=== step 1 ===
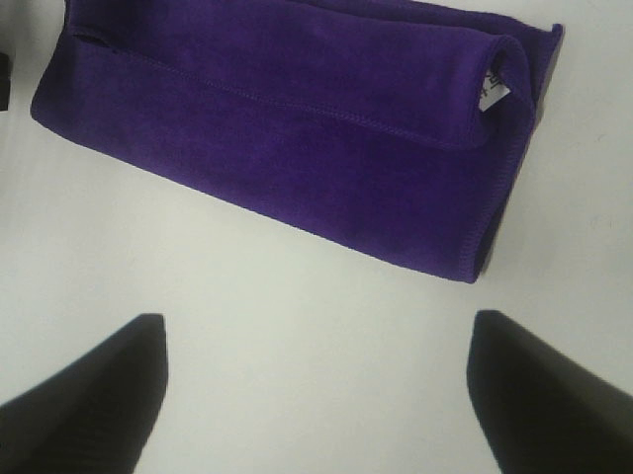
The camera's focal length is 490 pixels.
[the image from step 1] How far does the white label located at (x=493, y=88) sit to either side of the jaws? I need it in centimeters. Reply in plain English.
In the left-right direction, the white label located at (x=493, y=88) is displaced from the claw by 9 cm right.
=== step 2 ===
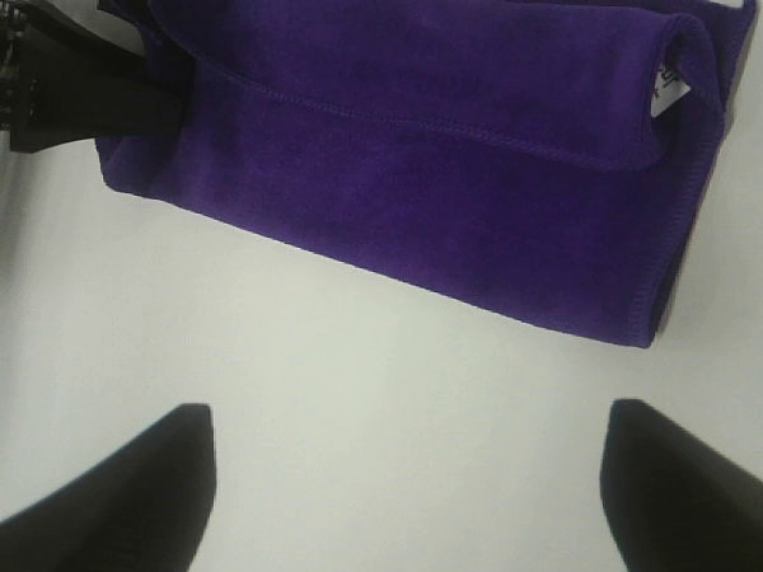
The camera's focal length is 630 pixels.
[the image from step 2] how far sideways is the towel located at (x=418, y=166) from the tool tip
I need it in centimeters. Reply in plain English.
In the left-right direction, the towel located at (x=418, y=166) is displaced from the claw by 1 cm right.
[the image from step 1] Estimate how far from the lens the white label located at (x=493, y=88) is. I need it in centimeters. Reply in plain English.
Along the camera's viewing axis, the white label located at (x=493, y=88) is 24 cm out.
